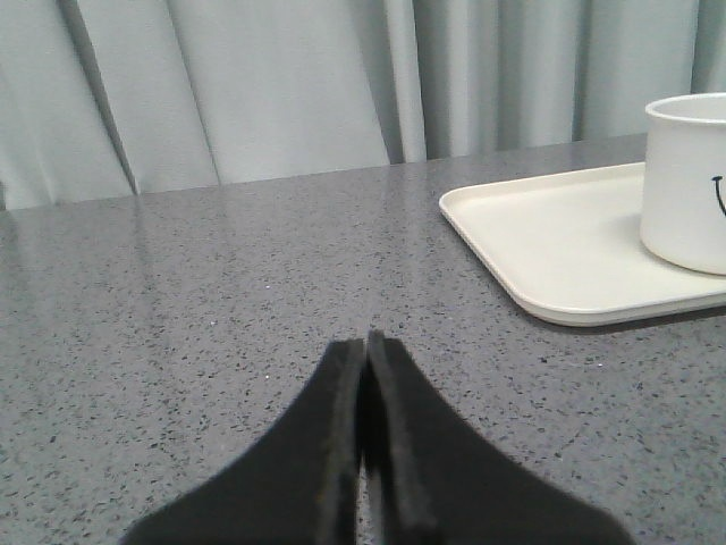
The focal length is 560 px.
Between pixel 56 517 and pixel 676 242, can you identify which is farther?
pixel 676 242

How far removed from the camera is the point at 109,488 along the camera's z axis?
0.212 metres

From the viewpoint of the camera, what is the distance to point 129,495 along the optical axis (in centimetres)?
20.8

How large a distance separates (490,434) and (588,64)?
510 millimetres

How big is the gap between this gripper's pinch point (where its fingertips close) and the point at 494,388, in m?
0.143

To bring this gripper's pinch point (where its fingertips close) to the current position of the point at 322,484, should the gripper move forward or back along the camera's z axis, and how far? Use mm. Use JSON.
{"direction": "back", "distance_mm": 54}

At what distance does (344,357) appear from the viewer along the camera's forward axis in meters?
0.102

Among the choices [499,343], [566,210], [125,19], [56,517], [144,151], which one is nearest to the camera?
[56,517]

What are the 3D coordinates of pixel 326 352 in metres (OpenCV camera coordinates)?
(-0.007, 0.019, 0.105)

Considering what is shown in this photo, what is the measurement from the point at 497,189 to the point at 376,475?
39.8cm

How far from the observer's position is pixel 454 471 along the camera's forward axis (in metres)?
0.065

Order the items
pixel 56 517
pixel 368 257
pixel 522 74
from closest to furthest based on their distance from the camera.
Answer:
pixel 56 517, pixel 368 257, pixel 522 74

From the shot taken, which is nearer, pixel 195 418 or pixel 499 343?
pixel 195 418

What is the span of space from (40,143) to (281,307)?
36.3 centimetres

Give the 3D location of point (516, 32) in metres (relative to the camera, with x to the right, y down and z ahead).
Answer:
(0.160, -0.228, 0.592)

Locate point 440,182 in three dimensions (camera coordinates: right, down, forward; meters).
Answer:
(0.073, -0.064, 0.533)

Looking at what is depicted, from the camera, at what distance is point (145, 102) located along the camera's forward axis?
0.540 m

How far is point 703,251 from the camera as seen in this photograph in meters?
0.309

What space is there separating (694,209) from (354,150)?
1.164 feet

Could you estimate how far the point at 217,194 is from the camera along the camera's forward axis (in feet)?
1.831

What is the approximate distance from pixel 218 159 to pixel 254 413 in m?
0.387

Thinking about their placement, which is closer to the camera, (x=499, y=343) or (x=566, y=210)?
(x=499, y=343)

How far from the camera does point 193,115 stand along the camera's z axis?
0.553m

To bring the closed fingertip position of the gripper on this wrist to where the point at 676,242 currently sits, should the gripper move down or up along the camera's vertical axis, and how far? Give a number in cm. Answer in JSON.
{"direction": "up", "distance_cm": 3.7}

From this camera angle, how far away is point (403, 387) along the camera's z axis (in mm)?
89

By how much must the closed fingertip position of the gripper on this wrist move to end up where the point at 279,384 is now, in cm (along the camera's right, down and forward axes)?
(-3.9, 3.0, 14.5)

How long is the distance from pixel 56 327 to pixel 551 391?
279 mm
